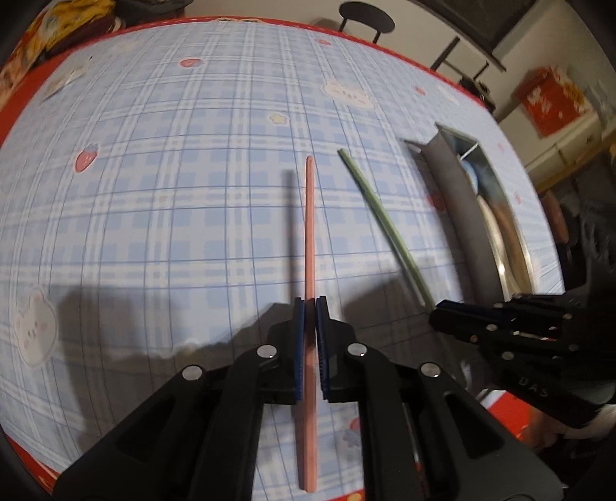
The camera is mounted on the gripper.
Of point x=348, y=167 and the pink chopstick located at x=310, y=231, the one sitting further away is point x=348, y=167.
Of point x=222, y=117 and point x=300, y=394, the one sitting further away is point x=222, y=117.
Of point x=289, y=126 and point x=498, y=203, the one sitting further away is point x=498, y=203.
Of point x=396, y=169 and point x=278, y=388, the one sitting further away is point x=396, y=169.
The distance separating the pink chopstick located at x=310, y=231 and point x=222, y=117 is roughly 12.5 centimeters.
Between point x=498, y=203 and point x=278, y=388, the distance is 29.7 centimeters.
